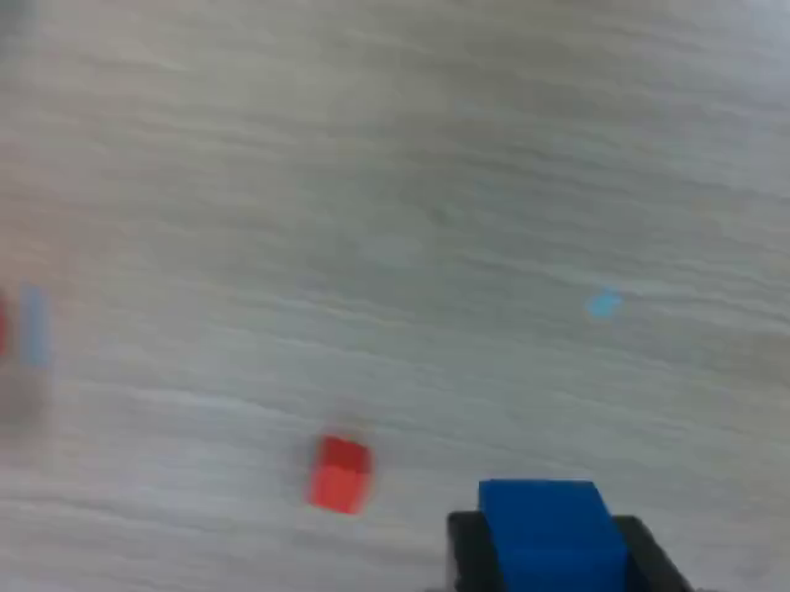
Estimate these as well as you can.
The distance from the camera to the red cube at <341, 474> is 365 millimeters.
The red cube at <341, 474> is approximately 28 millimeters in width.
